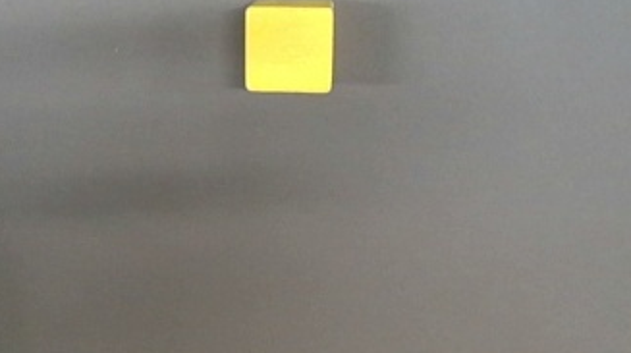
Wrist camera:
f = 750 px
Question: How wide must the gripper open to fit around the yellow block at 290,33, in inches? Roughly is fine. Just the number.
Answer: 2

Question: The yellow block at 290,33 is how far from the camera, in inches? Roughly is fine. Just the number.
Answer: 17

